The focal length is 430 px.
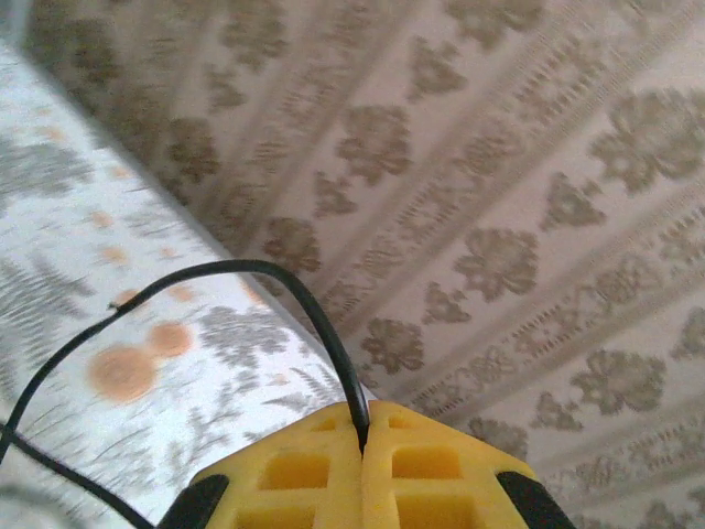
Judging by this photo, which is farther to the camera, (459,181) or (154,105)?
(154,105)

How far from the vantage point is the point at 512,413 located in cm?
39.9

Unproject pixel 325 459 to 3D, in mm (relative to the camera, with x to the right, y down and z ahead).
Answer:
(-5, 32, 71)

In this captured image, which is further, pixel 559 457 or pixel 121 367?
pixel 559 457

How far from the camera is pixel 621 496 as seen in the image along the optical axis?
15.27 inches

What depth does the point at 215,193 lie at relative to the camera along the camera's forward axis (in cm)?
43.8

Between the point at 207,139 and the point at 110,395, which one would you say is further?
the point at 207,139

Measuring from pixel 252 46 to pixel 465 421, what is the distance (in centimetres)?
39.6

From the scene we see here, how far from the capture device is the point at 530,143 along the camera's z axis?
303 mm

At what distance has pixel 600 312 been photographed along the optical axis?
329 mm

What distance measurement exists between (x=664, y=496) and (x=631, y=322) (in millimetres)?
175

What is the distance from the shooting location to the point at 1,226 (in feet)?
0.943

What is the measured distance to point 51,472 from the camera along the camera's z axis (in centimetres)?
22.5

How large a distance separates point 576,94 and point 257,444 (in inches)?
11.76

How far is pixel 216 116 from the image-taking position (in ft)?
1.314

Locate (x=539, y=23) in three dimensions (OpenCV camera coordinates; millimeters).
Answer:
(118, -154, 273)

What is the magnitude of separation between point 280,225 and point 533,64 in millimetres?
254

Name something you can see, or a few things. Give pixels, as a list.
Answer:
- black cable (281, 269)
